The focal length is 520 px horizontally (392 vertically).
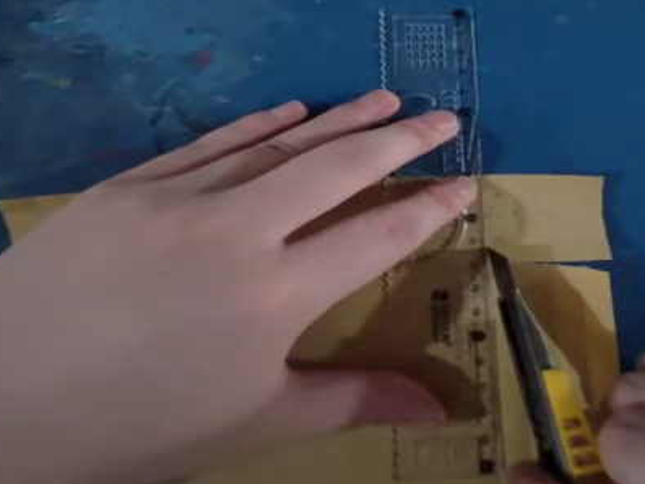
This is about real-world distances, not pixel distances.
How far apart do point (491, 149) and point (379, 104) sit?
46 mm

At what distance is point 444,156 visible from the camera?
17.5 cm

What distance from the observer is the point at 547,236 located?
0.174 metres

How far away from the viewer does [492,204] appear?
0.179 meters

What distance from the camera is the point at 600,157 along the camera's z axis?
0.171 metres

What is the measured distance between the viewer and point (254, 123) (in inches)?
6.70

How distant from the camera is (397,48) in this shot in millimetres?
169

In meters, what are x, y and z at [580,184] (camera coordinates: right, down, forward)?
(0.088, -0.024, 0.166)

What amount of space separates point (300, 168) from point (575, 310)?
0.109m

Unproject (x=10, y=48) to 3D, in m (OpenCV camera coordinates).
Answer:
(-0.110, -0.090, 0.185)

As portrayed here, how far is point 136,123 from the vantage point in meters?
0.185

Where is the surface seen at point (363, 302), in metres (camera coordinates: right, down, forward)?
(0.015, 0.025, 0.188)

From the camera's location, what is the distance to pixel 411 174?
6.98 inches

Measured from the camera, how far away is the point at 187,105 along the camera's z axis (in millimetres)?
182
